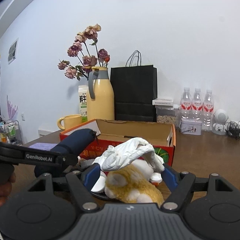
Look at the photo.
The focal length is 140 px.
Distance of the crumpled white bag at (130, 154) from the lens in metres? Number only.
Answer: 0.120
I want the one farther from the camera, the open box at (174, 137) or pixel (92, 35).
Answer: pixel (92, 35)
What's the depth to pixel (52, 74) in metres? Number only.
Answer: 1.087
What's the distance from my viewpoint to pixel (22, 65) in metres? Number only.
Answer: 1.297
